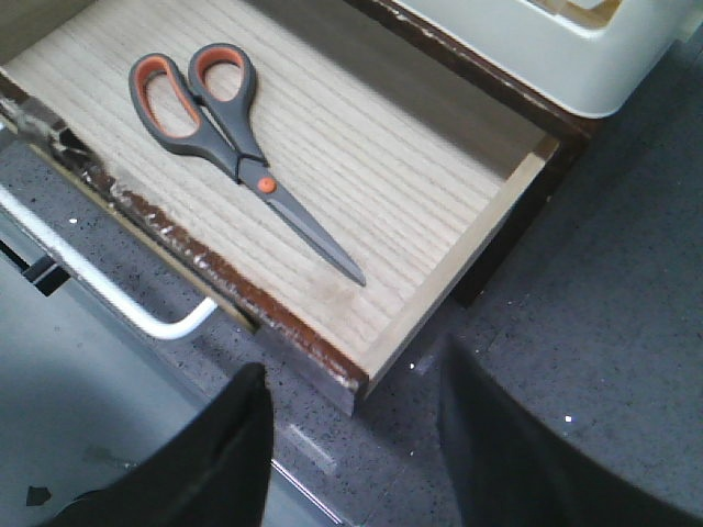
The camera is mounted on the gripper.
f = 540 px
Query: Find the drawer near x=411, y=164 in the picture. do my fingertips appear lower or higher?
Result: lower
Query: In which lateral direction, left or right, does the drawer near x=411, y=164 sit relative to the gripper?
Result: right
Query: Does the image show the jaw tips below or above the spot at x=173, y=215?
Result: below
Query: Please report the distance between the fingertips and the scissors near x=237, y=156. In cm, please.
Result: 22.5 centimetres
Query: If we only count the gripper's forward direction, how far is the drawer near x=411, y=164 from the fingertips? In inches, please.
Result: 9.0 inches
